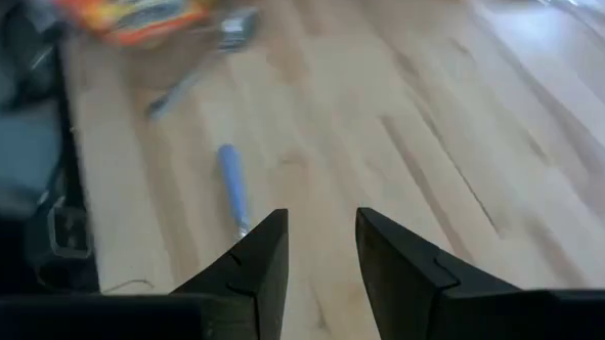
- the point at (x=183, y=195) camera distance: 34.5 cm
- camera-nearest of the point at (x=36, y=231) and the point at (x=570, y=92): The point at (x=36, y=231)
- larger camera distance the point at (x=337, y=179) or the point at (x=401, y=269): The point at (x=337, y=179)
